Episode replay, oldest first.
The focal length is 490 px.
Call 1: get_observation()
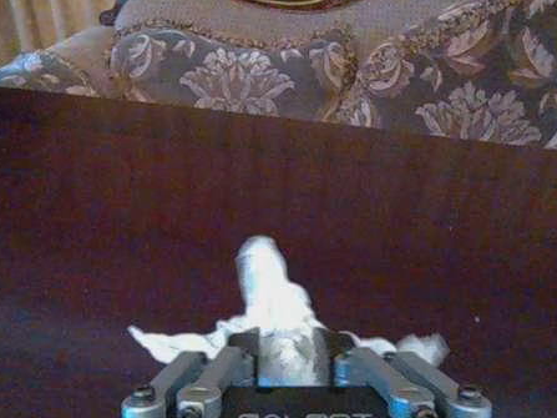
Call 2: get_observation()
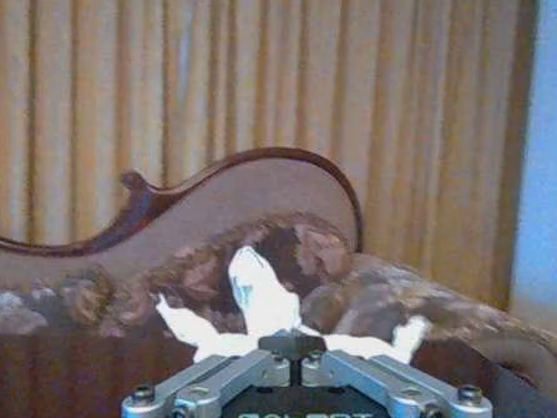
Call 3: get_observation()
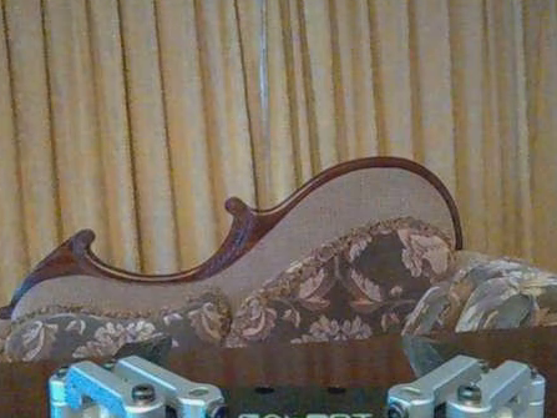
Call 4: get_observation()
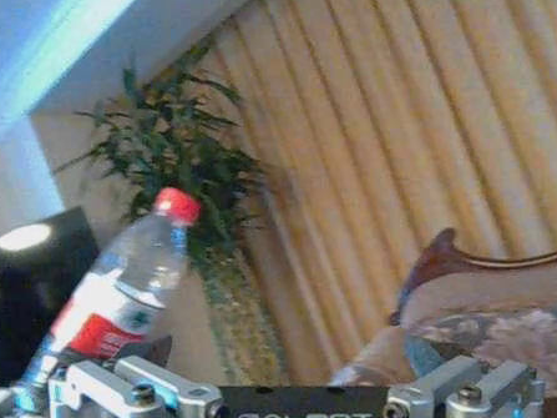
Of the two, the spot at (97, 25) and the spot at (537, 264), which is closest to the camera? spot at (537, 264)
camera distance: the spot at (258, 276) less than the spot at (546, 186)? no
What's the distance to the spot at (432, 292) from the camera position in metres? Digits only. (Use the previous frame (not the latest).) 1.302
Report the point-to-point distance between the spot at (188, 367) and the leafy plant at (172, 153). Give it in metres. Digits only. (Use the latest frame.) 1.415
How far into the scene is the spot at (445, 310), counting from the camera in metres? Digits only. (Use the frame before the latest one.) 1.189
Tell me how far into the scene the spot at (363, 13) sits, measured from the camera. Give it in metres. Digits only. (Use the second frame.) 2.286
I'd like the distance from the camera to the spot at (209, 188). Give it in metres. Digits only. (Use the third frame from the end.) 1.664
